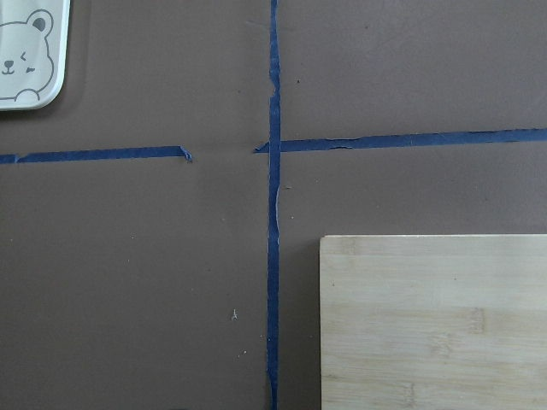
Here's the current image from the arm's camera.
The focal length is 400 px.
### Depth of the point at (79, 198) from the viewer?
~0.390 m

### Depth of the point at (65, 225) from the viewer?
~0.390 m

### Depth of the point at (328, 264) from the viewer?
~0.318 m

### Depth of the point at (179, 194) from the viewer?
~0.369 m

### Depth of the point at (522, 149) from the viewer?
~0.313 m

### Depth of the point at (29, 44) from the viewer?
~0.417 m

